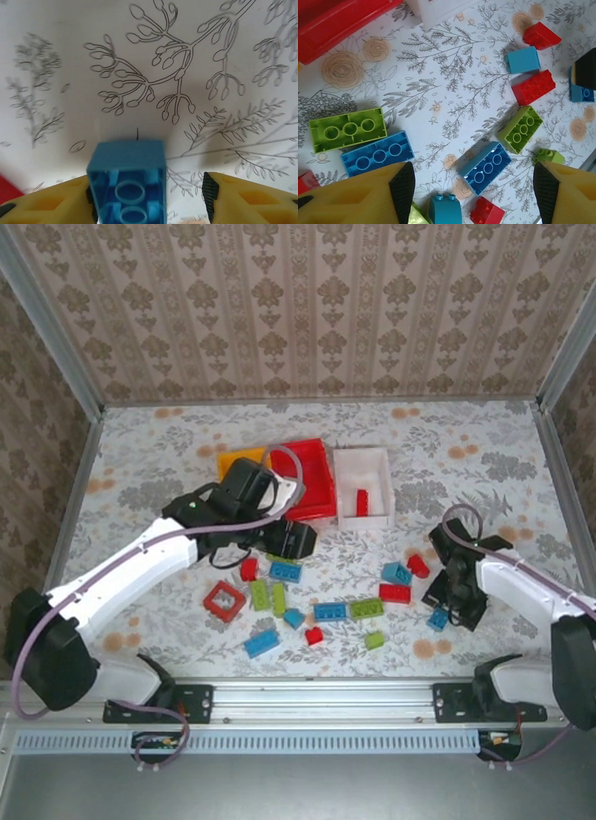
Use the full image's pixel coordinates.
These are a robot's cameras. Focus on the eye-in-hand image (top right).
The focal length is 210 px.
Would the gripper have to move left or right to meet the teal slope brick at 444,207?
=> left
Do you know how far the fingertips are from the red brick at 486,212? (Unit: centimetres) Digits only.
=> 18.6
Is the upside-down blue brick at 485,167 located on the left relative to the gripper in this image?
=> no
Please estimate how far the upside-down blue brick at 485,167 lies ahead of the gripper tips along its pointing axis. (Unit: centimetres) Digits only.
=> 13.0
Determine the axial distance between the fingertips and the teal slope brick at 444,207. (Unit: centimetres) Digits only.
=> 8.5
